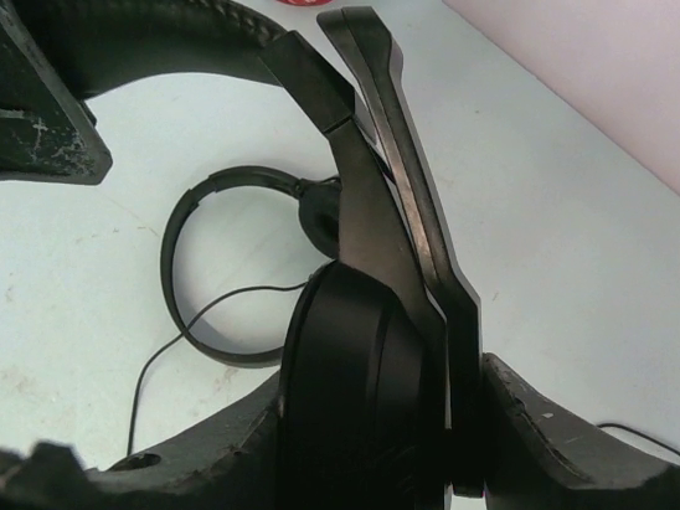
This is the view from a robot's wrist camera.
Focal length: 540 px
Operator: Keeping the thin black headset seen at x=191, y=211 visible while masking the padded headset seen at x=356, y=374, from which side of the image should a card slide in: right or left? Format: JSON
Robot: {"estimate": "right"}
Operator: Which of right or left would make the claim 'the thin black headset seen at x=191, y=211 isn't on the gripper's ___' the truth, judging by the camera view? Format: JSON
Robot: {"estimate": "right"}
